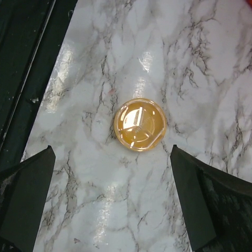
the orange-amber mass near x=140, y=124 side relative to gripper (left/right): right
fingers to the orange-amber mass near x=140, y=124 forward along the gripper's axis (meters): 0.114
